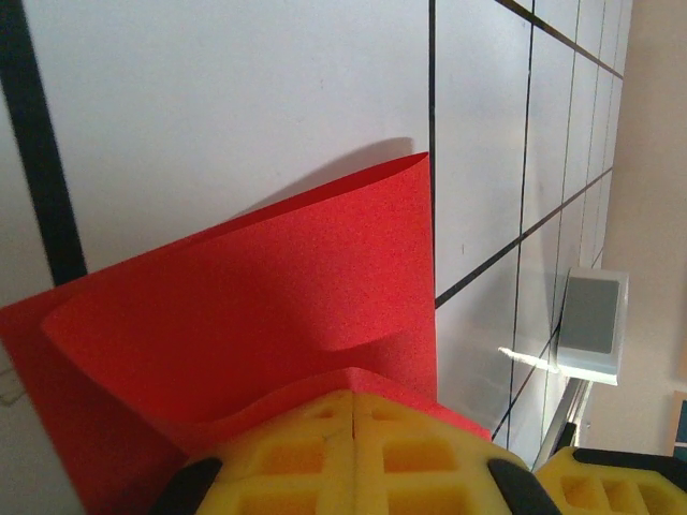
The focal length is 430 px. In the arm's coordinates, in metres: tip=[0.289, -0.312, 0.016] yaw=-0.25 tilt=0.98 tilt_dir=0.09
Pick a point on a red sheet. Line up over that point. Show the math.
Red sheet: pixel (156, 356)
Where the gripper would land: (323, 405)
Offset right in the image ≈ -0.038 m
Offset up in the image ≈ 0.024 m
Image right, in the arm's axes = (cos(yaw), sin(yaw)) = (cos(-0.25), sin(-0.25)) = (0.969, -0.247)
Image up, in the arm's axes = (-sin(yaw), cos(yaw)) = (0.247, 0.969)
Move = offset right × image right + offset up × image up = -0.038 × (0.969, -0.247) + 0.024 × (0.247, 0.969) = (-0.031, 0.033) m
Target = tip + move = (0.289, -0.312) + (-0.031, 0.033) = (0.258, -0.279) m
Length of the move = √((-0.031)² + 0.033²) = 0.045 m
Lined up already (within 0.02 m)? 0.045 ≥ 0.02, so no
